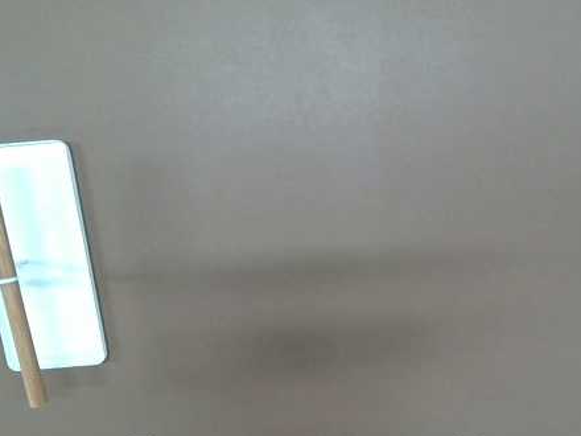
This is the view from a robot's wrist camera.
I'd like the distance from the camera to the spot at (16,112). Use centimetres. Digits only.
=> 54.5
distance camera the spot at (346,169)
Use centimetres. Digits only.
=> 52.7
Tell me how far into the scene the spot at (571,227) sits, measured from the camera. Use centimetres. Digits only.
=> 51.7
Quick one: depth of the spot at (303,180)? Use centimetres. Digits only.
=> 53.2
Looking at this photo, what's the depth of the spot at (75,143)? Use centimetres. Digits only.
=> 54.5
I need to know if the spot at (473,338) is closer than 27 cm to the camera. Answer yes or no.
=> No
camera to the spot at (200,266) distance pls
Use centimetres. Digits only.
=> 55.3
